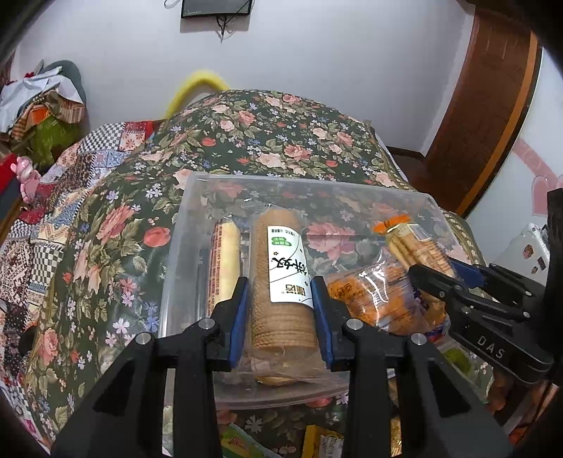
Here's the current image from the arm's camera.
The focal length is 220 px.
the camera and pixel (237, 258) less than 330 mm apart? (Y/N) Y
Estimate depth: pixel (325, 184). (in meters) about 0.181 m
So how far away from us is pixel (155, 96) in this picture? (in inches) about 40.8 in
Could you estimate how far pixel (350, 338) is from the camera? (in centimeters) about 7.0 cm
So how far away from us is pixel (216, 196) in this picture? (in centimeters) about 16.8 cm
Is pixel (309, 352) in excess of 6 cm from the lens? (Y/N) Y
